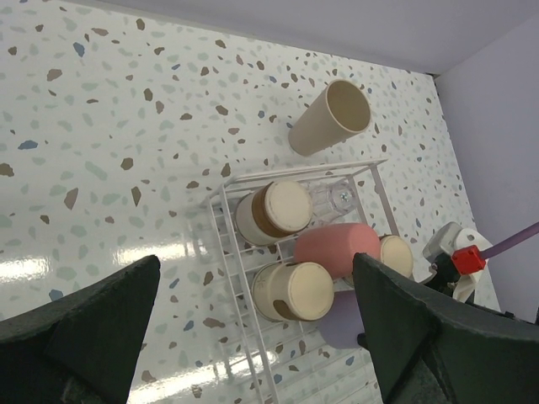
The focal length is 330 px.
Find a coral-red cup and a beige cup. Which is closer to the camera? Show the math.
Coral-red cup: at (330, 246), depth ≈ 41.2 cm
Beige cup: at (318, 121), depth ≈ 48.9 cm
Comparison: 41.2 < 48.9
Closer to the camera: coral-red cup
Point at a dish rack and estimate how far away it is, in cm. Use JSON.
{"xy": [292, 368], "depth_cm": 47.7}
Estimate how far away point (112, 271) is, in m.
0.398
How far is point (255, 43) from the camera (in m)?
0.597
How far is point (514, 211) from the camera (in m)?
0.761
